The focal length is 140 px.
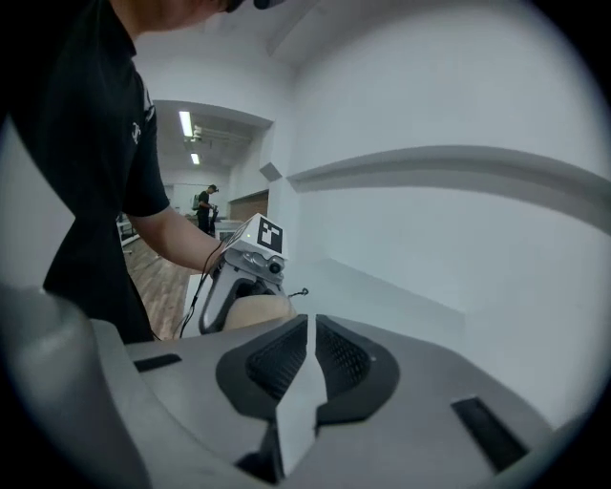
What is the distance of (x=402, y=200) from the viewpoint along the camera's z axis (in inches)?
28.03

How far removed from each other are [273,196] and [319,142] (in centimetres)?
87.6

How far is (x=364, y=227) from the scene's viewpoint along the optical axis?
36.95 inches

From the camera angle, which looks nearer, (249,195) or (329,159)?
(329,159)

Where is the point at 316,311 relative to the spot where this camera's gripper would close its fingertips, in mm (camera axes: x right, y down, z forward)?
(37, 199, 411)

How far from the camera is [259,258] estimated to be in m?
0.20

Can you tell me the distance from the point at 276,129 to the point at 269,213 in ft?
3.26

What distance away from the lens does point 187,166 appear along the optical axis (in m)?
3.90

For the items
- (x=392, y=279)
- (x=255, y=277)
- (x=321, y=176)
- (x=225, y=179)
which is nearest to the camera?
(x=255, y=277)

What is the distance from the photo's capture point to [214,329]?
0.369 feet

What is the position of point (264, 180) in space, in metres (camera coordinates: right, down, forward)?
(-0.696, -1.032, 2.143)

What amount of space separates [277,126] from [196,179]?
4.90 m

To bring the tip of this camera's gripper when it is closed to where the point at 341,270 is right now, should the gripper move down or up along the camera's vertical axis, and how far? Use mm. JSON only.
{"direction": "down", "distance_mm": 121}

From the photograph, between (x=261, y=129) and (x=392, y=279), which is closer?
(x=392, y=279)

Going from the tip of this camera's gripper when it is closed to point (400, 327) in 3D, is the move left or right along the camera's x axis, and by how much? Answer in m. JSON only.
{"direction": "right", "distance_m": 0.345}

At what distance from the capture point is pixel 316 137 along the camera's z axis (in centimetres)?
103.0

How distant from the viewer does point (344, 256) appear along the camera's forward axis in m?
1.10

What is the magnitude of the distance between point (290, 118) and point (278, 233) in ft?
5.82

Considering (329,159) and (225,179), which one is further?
(225,179)

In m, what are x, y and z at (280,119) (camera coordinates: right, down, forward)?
(-0.312, -1.385, 1.278)

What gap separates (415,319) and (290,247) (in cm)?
142.0

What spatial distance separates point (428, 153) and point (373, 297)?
75.8cm

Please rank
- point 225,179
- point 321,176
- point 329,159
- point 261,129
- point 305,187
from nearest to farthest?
1. point 329,159
2. point 321,176
3. point 305,187
4. point 261,129
5. point 225,179

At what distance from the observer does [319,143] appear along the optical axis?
1010 mm

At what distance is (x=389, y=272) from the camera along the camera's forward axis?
0.81 meters

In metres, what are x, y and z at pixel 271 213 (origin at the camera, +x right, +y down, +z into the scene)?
(-0.458, -0.398, 1.738)

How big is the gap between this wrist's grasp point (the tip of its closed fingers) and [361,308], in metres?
0.54
